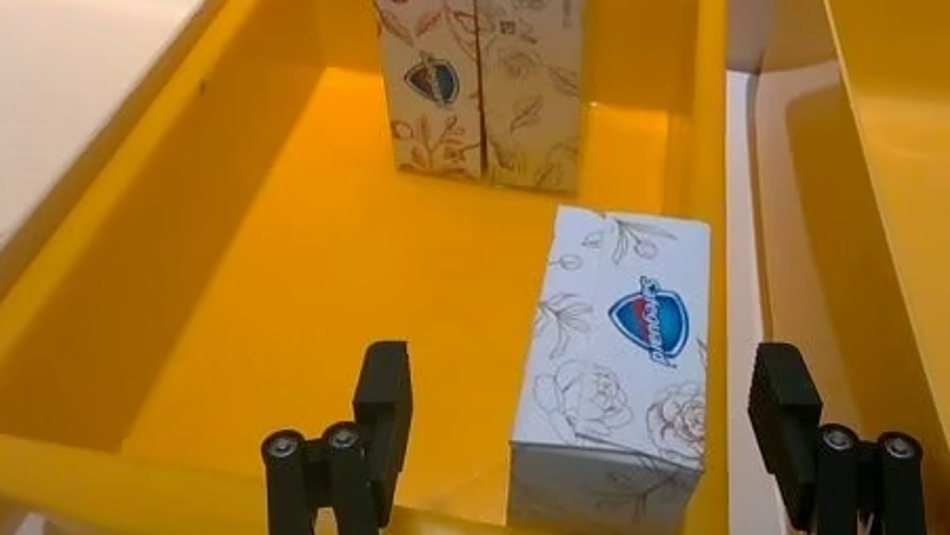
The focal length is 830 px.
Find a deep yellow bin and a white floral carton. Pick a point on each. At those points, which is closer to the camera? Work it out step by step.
Deep yellow bin: pixel (199, 312), depth ≈ 28.5 cm
White floral carton: pixel (609, 424), depth ≈ 15.1 cm
Depths: 15.1 < 28.5
Answer: white floral carton
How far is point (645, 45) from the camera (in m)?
0.341
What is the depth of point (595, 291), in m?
0.172
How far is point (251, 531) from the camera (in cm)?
16.8
